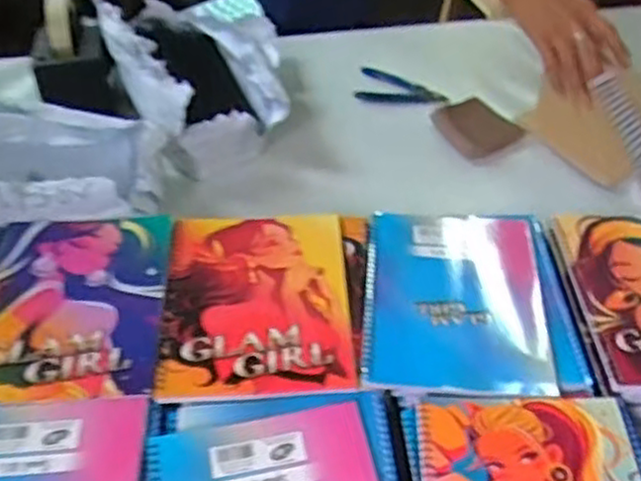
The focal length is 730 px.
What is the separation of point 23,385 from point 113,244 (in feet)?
0.505

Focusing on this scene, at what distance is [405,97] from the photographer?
0.936 meters

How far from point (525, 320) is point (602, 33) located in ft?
1.222

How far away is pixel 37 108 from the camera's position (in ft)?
2.559

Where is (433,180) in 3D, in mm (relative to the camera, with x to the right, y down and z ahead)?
(129, -68, 832)

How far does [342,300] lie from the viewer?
60.8 centimetres

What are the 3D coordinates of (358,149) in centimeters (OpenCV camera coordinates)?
(4.5, -10.7, 86.8)

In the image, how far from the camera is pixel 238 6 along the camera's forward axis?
1.586 metres

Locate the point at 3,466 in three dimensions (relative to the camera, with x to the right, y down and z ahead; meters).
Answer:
(-0.209, 0.150, 0.498)

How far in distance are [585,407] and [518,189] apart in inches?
13.28

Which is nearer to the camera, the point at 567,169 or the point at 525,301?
the point at 525,301

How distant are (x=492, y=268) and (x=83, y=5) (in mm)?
620

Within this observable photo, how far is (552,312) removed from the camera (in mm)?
601

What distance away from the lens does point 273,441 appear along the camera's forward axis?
511mm

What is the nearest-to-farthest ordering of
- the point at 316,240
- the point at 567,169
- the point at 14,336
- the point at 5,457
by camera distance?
the point at 5,457 < the point at 14,336 < the point at 316,240 < the point at 567,169

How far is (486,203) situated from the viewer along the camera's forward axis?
0.800m

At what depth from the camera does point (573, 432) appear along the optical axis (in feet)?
1.674

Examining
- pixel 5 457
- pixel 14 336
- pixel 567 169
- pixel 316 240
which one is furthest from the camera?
pixel 567 169

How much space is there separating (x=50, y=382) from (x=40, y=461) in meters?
0.069

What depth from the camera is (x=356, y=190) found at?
0.821m

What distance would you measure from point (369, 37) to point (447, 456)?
0.700m

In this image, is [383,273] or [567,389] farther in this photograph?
[383,273]
